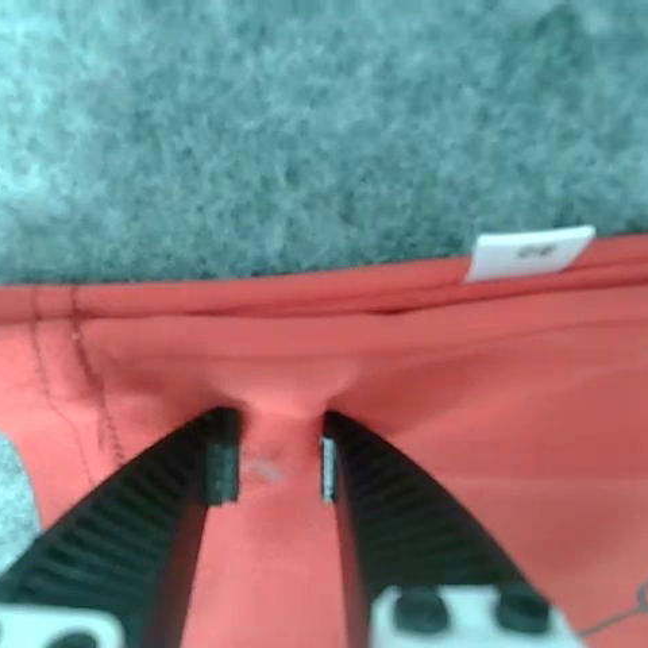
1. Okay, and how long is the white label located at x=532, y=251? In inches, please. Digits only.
0.8
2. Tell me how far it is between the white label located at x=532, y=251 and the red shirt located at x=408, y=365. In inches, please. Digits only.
1.2
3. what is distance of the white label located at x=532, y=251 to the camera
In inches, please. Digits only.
4.2
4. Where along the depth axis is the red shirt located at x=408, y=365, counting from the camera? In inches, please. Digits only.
4.6
